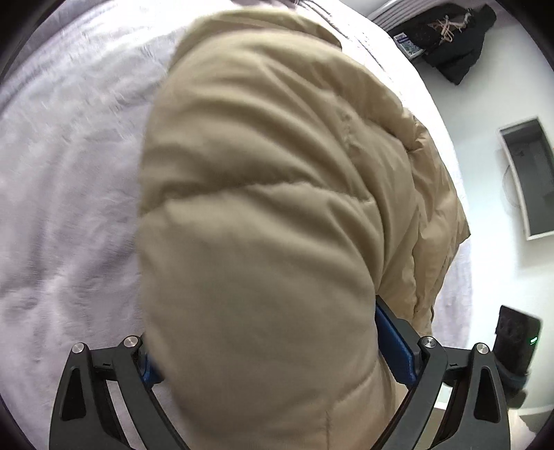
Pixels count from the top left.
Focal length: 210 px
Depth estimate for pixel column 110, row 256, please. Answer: 12.1 centimetres
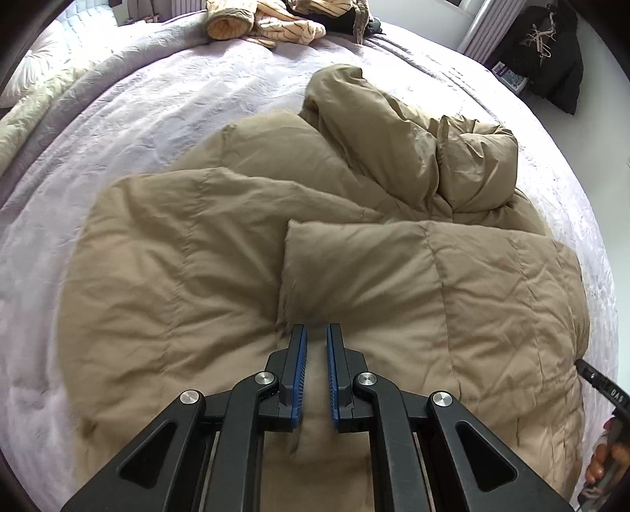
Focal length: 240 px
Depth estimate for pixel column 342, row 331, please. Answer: 11.6 centimetres
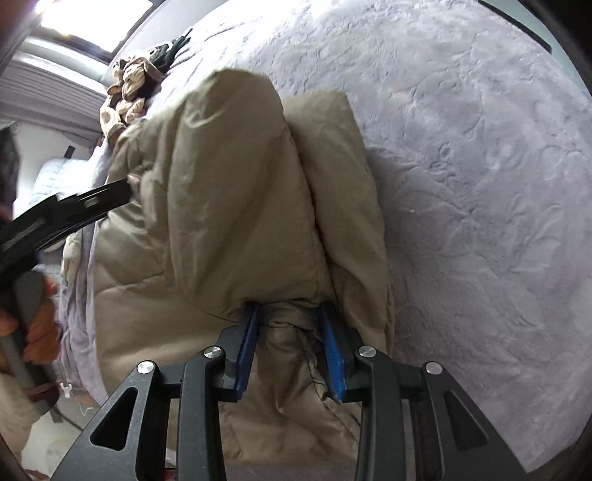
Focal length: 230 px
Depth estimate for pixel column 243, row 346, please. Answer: 8.3 centimetres
